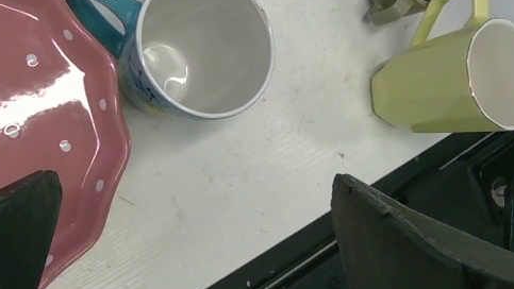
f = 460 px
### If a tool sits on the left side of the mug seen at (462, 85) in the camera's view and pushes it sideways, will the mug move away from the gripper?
yes

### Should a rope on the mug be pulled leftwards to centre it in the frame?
yes

